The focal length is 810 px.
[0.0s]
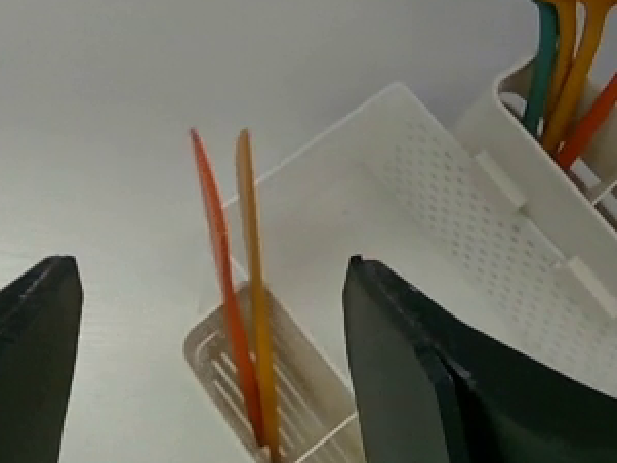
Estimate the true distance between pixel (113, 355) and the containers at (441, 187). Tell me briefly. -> Roughly 7.6 inches in a straight line.
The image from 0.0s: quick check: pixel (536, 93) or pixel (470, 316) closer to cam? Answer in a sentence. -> Pixel (536, 93) is nearer the lens.
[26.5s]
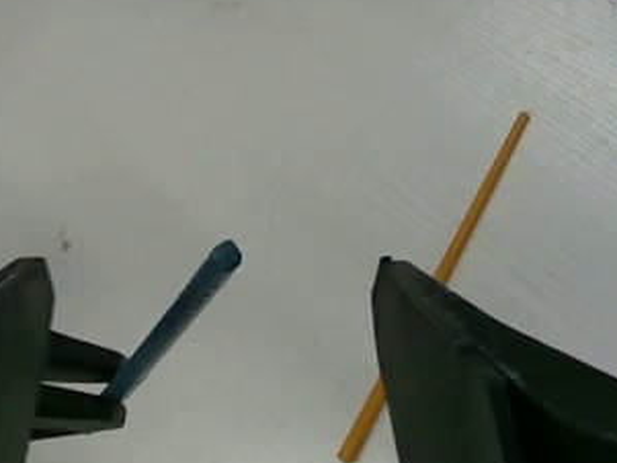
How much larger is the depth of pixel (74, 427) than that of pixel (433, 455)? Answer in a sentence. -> It's 3.5 inches farther away.
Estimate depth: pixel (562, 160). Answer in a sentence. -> The camera is 15.1 inches from pixel (562, 160).
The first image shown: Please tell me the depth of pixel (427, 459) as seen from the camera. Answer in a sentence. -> Pixel (427, 459) sits about 3.8 inches away.
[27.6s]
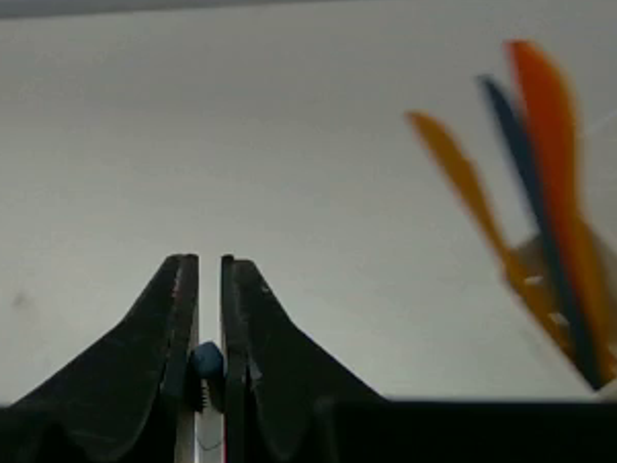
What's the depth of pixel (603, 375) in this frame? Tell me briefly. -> Estimated at 13.6 inches.
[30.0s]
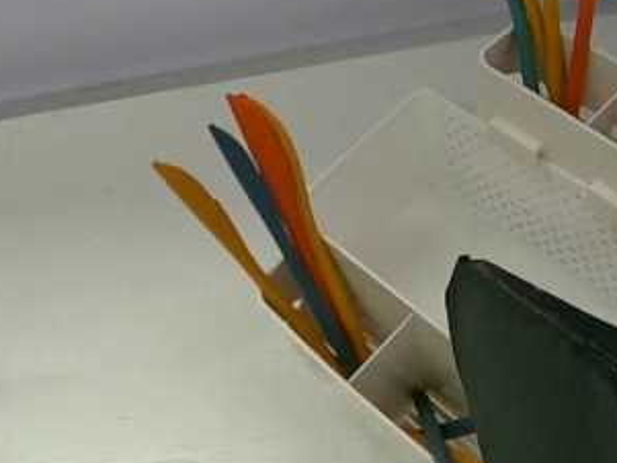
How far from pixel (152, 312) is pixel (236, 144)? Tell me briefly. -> Somewhere around 8.6 inches.
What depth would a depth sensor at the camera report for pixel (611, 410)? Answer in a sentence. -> It's about 3.6 inches away.
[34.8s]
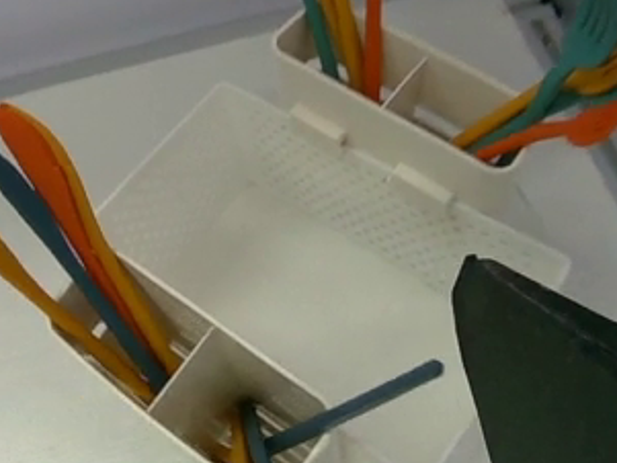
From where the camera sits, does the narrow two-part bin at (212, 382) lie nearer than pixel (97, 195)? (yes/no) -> Yes.
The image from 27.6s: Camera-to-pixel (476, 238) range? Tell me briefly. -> 19.1 inches, roughly.
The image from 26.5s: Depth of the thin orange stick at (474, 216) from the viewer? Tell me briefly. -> Roughly 15.6 inches.
